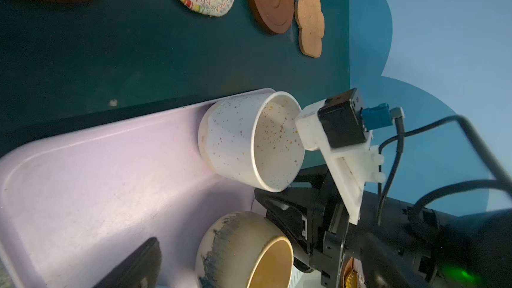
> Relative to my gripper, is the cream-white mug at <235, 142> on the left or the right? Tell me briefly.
Pretty sure it's left.
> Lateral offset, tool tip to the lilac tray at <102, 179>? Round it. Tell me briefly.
Roughly 0.13 meters to the left.
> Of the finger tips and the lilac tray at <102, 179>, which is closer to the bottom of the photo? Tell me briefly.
The finger tips are closer to the bottom edge than the lilac tray at <102, 179>.
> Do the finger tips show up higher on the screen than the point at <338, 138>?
No.
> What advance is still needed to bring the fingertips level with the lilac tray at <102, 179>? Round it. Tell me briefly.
0.07 meters.
